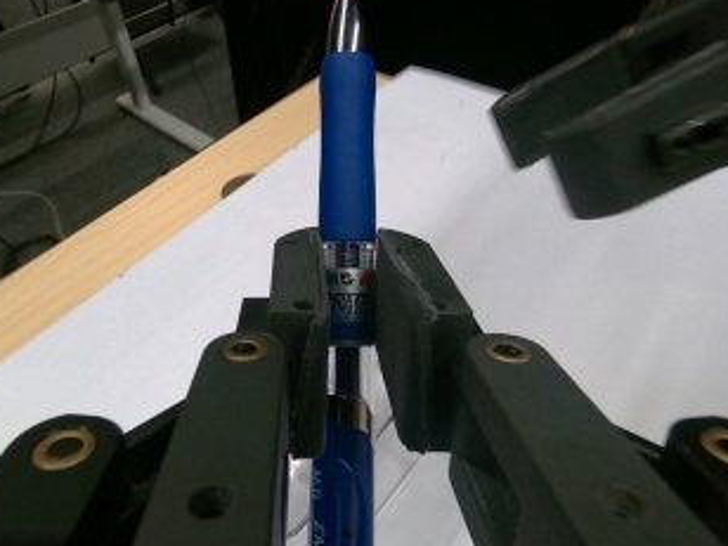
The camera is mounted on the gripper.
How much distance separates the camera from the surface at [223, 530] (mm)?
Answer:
45 mm
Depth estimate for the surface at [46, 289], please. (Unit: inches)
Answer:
15.4 in
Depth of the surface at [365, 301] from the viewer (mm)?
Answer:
96 mm
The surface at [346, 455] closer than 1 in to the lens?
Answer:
Nope
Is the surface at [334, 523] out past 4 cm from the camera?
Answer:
Yep
